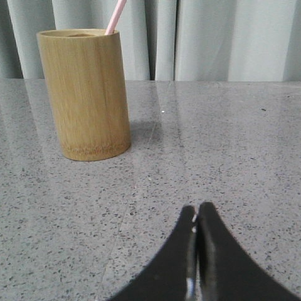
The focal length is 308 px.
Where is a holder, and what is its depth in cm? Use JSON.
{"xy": [86, 94], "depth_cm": 30.1}
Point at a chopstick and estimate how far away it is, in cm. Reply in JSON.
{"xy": [115, 16], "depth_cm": 33.4}
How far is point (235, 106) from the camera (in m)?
0.518
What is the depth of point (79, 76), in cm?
29.2
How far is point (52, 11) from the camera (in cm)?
65.6
